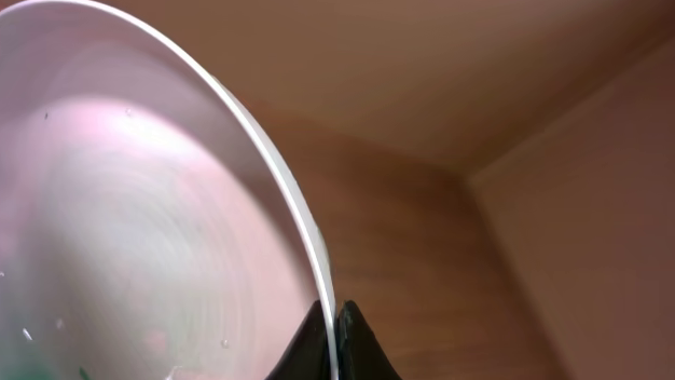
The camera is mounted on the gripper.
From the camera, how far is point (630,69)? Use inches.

It's about 28.1 in away.

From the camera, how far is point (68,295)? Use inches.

It's about 5.6 in away.

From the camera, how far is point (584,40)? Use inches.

It's about 24.0 in away.

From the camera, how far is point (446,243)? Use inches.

It's about 25.6 in away.

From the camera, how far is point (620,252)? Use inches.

It's about 26.4 in away.

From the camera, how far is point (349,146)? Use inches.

It's about 24.8 in away.

